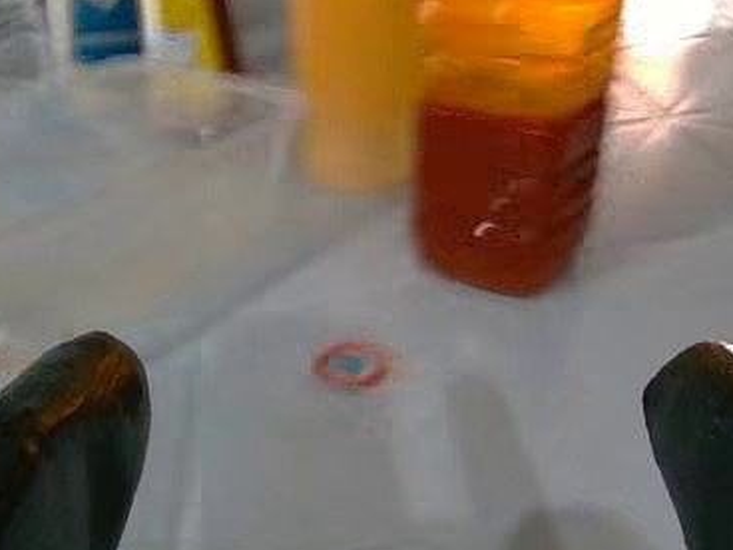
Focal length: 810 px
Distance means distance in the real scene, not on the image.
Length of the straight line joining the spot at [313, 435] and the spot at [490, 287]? 0.091 m
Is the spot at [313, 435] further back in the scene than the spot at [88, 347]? yes
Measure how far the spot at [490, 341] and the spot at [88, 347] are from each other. 0.173 m
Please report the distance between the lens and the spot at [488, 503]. 0.193 m
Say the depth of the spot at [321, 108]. 0.342 m
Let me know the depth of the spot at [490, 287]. 0.278 m
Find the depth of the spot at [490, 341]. 0.252 m
